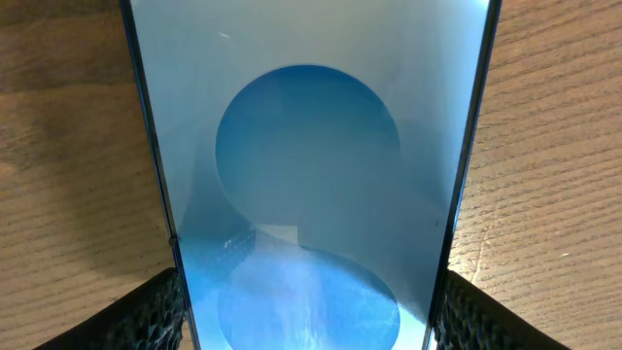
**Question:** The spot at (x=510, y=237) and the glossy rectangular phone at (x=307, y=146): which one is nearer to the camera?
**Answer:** the glossy rectangular phone at (x=307, y=146)

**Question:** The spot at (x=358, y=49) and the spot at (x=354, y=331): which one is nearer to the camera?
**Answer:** the spot at (x=358, y=49)

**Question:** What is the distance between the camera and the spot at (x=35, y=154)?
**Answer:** 8.1 centimetres

